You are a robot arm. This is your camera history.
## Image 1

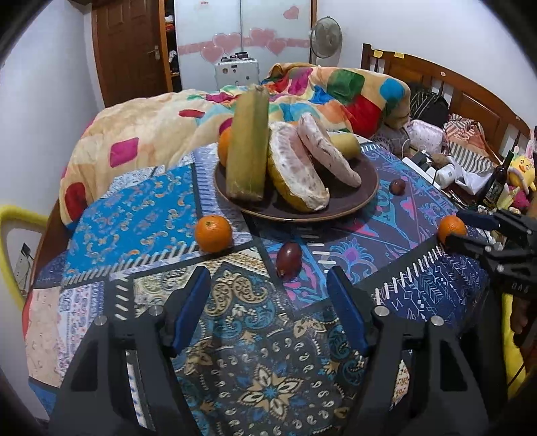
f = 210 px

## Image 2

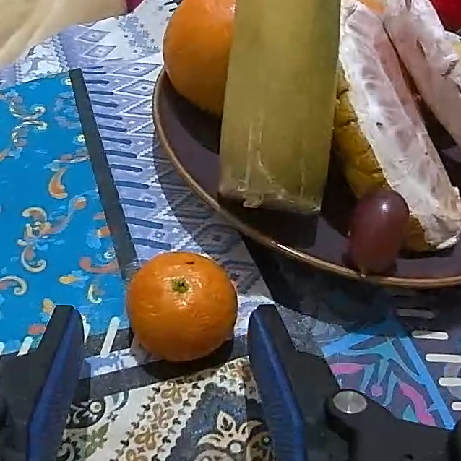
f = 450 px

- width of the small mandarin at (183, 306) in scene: 3 cm
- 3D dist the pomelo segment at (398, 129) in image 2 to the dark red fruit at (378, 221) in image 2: 4 cm
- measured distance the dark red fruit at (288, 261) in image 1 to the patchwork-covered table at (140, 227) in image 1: 17 cm
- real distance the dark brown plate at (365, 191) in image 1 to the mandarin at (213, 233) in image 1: 16 cm
